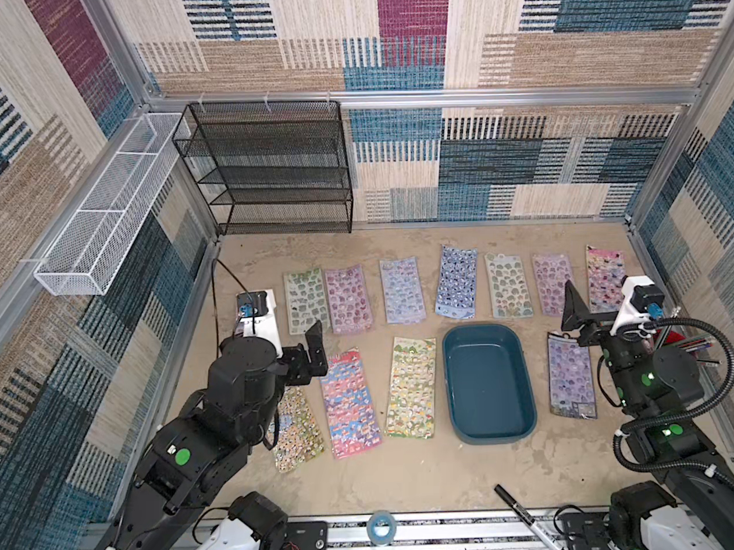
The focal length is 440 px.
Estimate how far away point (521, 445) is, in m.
0.86
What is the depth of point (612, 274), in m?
1.11
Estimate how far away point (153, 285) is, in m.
0.98
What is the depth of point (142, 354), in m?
0.93
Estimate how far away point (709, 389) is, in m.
0.97
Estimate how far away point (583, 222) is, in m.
1.26
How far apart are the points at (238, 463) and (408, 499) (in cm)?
42.6
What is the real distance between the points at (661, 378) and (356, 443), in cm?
55.9
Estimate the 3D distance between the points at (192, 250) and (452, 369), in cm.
75.2
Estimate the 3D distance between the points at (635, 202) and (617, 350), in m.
0.73
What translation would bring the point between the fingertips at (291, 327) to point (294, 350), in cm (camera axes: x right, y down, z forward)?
3.2, 1.8, -10.5
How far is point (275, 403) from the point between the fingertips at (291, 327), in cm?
16.5
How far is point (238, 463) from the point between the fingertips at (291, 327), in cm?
24.4
